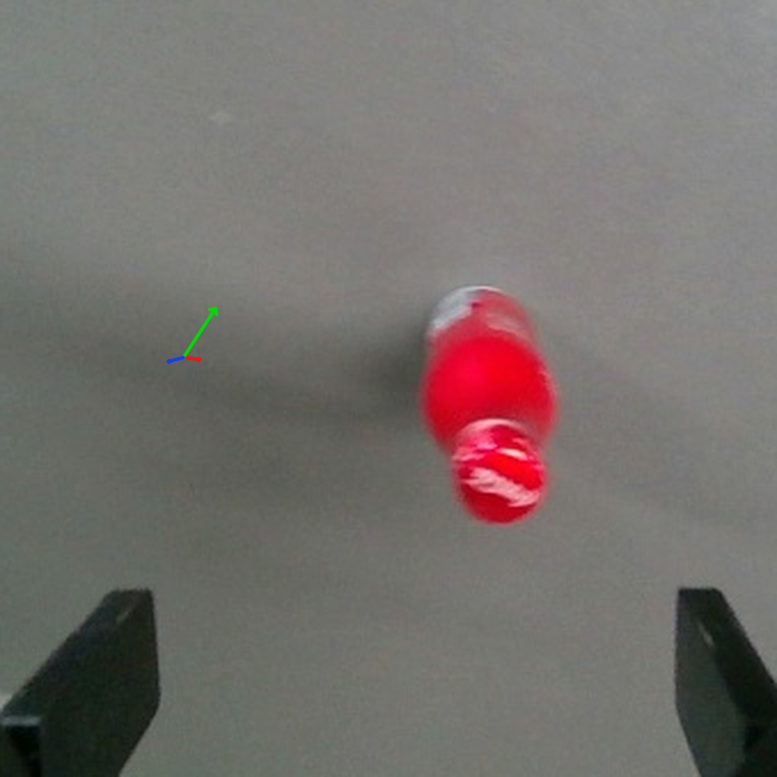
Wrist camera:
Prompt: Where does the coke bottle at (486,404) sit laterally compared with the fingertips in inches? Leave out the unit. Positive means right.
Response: 0.7

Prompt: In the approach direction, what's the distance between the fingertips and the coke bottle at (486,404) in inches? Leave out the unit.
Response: 5.6

